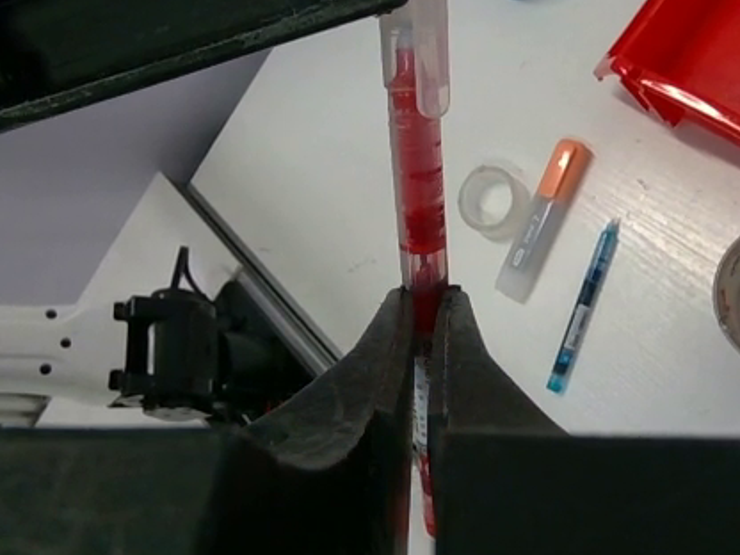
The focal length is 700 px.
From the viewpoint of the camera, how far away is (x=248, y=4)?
0.116 metres

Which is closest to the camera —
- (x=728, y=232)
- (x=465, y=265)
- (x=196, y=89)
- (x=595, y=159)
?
(x=728, y=232)

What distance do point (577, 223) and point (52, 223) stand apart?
1.825ft

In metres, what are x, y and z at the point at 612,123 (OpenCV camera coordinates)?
(0.169, -0.107, 0.465)

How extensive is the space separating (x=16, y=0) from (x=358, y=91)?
52.5 cm

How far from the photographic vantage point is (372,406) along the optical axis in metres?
0.087

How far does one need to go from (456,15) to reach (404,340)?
1.717 ft

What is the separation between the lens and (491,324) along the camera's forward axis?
496 mm

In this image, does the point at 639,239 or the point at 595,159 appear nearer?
the point at 639,239

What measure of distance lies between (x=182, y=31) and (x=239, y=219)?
0.589 metres

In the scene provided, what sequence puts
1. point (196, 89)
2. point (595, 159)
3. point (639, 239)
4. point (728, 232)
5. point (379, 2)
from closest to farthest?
point (379, 2), point (728, 232), point (639, 239), point (595, 159), point (196, 89)

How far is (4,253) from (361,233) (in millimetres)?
400

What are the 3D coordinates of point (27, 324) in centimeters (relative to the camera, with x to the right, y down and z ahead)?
(-21.2, 2.8, 46.6)

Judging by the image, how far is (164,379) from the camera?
19.52 inches

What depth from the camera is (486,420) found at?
8.1 cm

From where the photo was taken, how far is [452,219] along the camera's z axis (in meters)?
0.535

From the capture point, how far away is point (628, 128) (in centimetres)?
45.6

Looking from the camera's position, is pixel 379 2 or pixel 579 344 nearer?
pixel 379 2

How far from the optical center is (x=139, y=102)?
2.420 feet

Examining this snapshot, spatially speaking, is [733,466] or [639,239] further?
[639,239]

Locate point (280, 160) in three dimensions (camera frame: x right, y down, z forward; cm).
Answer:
(-8.5, -11.3, 68.0)

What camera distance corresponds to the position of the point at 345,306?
588 millimetres

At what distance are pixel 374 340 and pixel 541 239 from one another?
0.382 m
